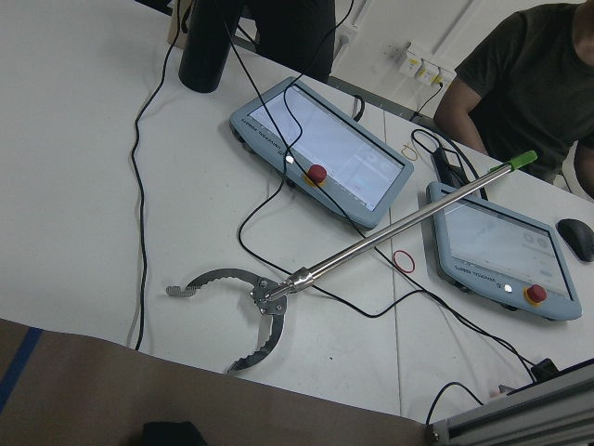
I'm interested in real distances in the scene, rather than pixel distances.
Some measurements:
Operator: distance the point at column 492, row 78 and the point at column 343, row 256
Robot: 872 mm
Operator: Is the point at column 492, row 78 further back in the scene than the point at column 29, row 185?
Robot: yes
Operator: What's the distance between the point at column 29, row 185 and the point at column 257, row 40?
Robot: 675 mm
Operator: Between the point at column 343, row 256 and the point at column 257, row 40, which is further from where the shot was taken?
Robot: the point at column 257, row 40
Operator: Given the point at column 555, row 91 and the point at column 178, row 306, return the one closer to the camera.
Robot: the point at column 178, row 306
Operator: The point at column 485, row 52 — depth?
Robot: 1175 mm
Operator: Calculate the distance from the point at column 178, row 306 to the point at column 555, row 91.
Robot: 1169 mm
